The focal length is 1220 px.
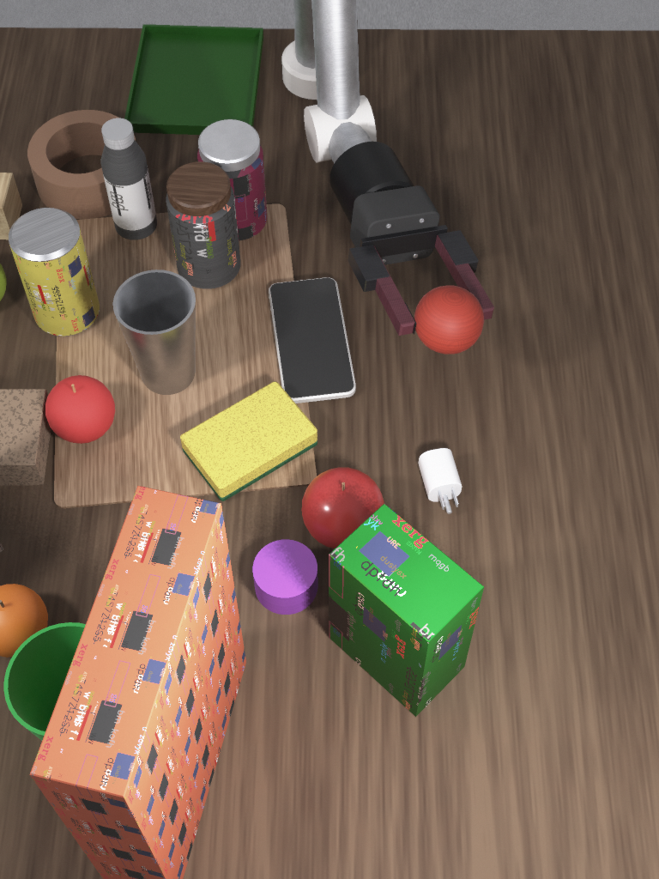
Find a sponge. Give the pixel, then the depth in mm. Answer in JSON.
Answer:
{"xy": [249, 440], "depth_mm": 1117}

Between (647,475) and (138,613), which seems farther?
(647,475)

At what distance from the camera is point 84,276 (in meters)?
1.163

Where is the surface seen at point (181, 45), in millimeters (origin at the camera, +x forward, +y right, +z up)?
(1442, -176, 467)

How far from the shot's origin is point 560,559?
108.4 cm

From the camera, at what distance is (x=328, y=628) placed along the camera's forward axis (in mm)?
1049

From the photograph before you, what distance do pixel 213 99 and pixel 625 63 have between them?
48.6cm

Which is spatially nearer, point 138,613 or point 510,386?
point 138,613

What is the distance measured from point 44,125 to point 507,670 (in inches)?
29.77

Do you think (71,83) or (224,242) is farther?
(71,83)

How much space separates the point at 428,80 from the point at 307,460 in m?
0.536

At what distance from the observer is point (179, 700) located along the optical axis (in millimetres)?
794

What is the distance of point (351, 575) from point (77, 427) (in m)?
0.337

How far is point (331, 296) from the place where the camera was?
1230mm

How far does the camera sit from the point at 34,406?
3.699 ft

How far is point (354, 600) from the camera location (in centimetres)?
93.3

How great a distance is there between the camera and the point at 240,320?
1224 mm

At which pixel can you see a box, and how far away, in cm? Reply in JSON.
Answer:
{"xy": [148, 692], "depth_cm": 72.9}

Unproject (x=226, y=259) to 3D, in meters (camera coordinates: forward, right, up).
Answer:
(1.212, -0.103, 0.179)
